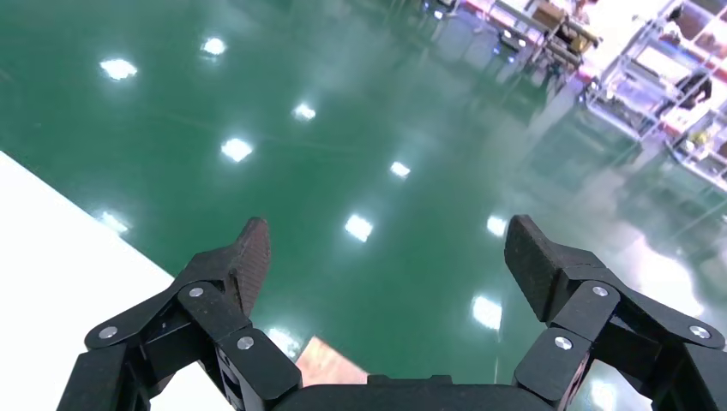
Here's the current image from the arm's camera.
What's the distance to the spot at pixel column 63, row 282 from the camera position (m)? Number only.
0.482
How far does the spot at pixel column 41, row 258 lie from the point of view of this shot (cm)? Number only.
49.1
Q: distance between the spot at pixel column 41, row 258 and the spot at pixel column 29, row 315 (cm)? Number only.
8.3
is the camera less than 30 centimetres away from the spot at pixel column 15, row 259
No
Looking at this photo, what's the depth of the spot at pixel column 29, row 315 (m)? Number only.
0.445
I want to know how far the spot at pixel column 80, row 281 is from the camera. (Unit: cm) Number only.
49.1
